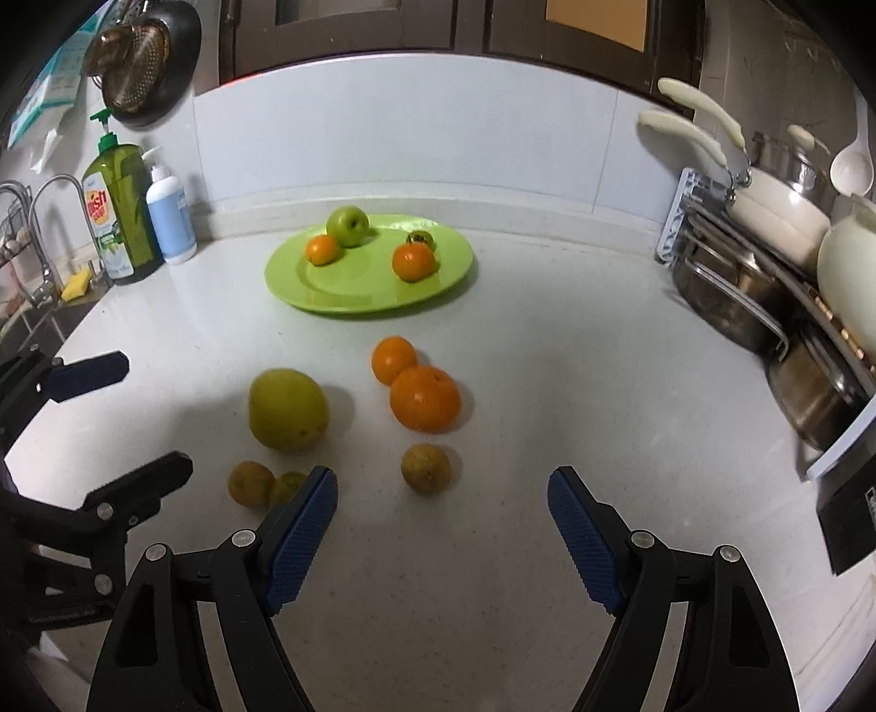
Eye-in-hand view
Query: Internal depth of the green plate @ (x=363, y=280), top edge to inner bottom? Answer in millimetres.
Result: 16 mm
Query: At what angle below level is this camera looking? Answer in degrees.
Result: 43 deg
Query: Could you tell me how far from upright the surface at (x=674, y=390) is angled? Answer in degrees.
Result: 90 deg
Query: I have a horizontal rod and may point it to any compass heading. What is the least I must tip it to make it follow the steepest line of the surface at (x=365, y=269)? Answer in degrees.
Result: 1 deg
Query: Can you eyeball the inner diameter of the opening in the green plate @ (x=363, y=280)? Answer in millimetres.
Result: 199 mm
